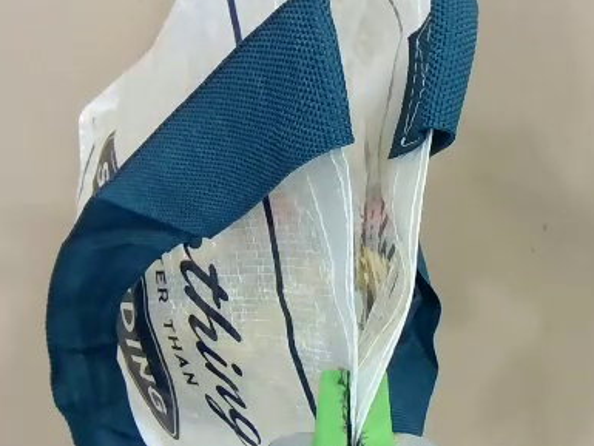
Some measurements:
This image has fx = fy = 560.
Need the closer of the spot at (5, 429) and the spot at (522, 77) to the camera. Answer in a sentence.

The spot at (5, 429) is closest.

Depth reading at the spot at (499, 43) in millimeters? Tell me briefly.

476 millimetres or so.

Estimate the real-world distance between the spot at (531, 326) and the spot at (5, 429). (Unit: millimeters) Tell me briefly.

Roughly 443 millimetres in a straight line.

